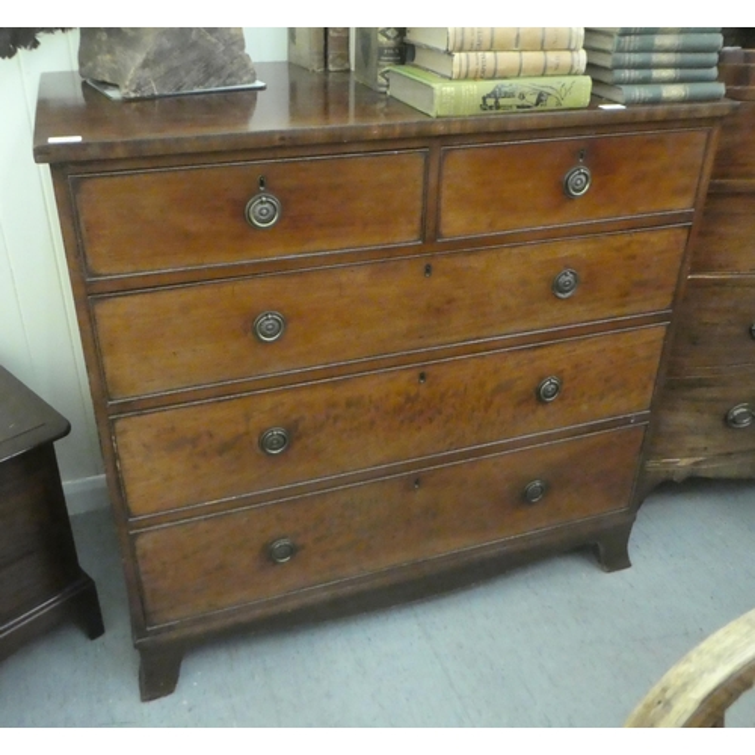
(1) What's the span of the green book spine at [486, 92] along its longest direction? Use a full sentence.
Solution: Tip to tip, the green book spine at [486, 92] measures about 29 cm.
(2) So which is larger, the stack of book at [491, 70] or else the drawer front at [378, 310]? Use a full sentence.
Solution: Judging true size, the larger of the stack of book at [491, 70] and the drawer front at [378, 310] is the drawer front.
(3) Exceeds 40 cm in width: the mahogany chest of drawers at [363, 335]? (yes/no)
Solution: yes
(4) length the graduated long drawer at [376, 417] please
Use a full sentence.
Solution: Tip to tip, the graduated long drawer at [376, 417] measures about 85 cm.
